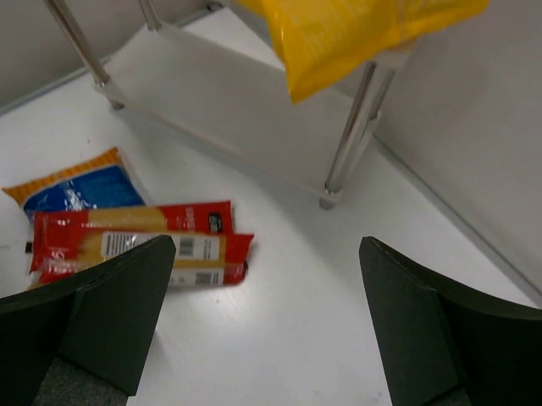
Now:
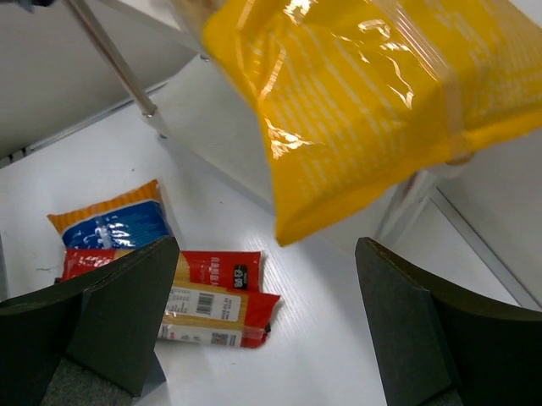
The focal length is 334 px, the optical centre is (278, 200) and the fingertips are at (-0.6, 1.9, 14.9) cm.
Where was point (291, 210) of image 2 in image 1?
[300, 70]
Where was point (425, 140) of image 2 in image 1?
[383, 25]
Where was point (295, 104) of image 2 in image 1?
out of view
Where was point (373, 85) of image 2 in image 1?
out of view
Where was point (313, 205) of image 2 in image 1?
[314, 67]
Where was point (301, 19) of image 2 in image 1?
out of view
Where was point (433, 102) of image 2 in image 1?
out of view
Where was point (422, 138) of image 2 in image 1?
[381, 22]
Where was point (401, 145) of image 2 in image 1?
[369, 25]
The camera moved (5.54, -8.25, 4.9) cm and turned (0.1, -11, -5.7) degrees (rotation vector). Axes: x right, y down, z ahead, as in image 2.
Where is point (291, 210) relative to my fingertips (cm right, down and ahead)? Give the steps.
Same point in image 1: (300, 70)
Lens distortion: small
Without the rotation = (300, 70) rotated by (-0.1, 11, 5.7) degrees = (379, 72)
Shift in y = 72 - 210 = -138 px
Pixels from centre = 72 - 200 = -128 px
Depth = (focal length * move down - pixels from centre * move ahead) / shift = (334 * (-8.25) - (-128) * 4.9) / (-138) = (-2755.5 - (-627.2)) / (-138) = -2128.3 / (-138) = 15.4 cm
Right of the camera = (x - centre x) * depth / focal length = (291 - 278) * 15.4 / 334 = 0.6 cm
Down from the camera = (y - centre y) * depth / focal length = (210 - 200) * 15.4 / 334 = 0.5 cm
Offset = (right, down, depth) - fingertips = (0.6, 0.5, 15.4) - (-0.6, 1.9, 14.9) = (1.2, -1.4, 0.5) cm
Between the fingers? maybe
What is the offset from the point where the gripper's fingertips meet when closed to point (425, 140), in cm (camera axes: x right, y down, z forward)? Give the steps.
Same point in image 1: (383, 25)
Lens distortion: small
Without the rotation = (383, 25) rotated by (-0.1, 11, 5.7) degrees = (478, 26)
Shift in y = 26 - 140 = -114 px
Pixels from centre = 26 - 200 = -174 px
Depth = (focal length * move down - pixels from centre * move ahead) / shift = (334 * (-8.25) - (-174) * 4.9) / (-114) = (-2755.5 - (-852.6)) / (-114) = -1902.9 / (-114) = 16.7 cm
Right of the camera = (x - centre x) * depth / focal length = (425 - 278) * 16.7 / 334 = 7.4 cm
Down from the camera = (y - centre y) * depth / focal length = (140 - 200) * 16.7 / 334 = -3.0 cm
Offset = (right, down, depth) - fingertips = (7.4, -3.0, 16.7) - (-0.6, 1.9, 14.9) = (8.0, -4.9, 1.8) cm
Between the fingers? no
